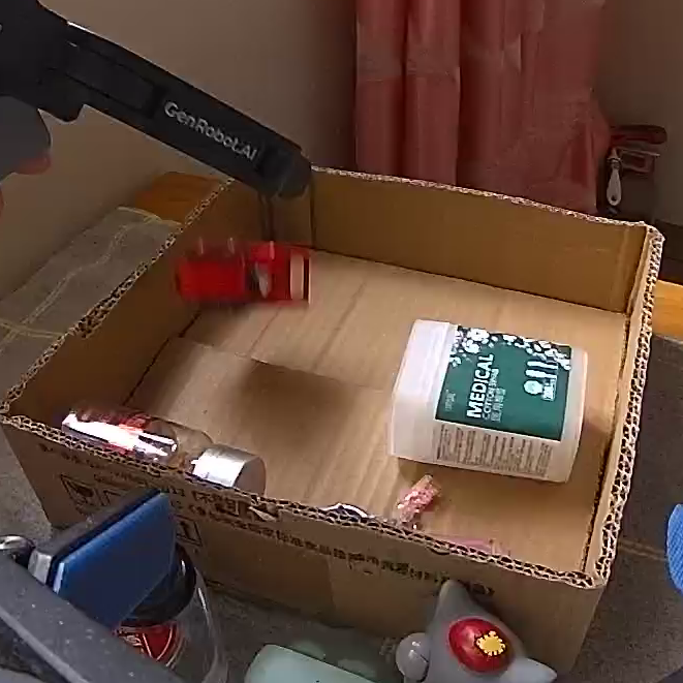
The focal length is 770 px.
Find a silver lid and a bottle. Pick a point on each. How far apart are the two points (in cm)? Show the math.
Silver lid: at (240, 463), depth ≈ 31.1 cm
Bottle: at (142, 435), depth ≈ 31.1 cm
Gap across the image ≈ 4.5 cm
Depth gap = 31.1 - 31.1 = 0.0 cm
Distance = sqrt(gap across the image^2 + depth gap^2) = sqrt(4.5^2 + 0.0^2) = 4.5 cm
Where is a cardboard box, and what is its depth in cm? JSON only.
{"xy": [285, 384], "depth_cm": 40.1}
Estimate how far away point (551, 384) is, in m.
0.339
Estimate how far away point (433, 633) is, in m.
0.244
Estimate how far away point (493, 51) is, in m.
0.825
